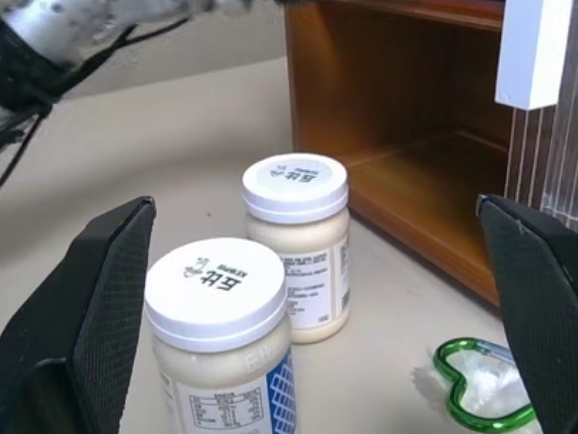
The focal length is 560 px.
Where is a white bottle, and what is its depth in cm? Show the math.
Pixel: (296, 194)
Edge pixels: (294, 154), (303, 343)
Size in pixels = √((303 − 294)² + (343 − 154)²) = 189 px
True size ≈ 9.8 cm
Depth = focal length × true size / size in pixels = 560 × 9.8 / 189 = 29.0 cm
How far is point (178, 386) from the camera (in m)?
0.205
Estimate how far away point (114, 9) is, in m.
0.323
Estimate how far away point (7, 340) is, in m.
0.070
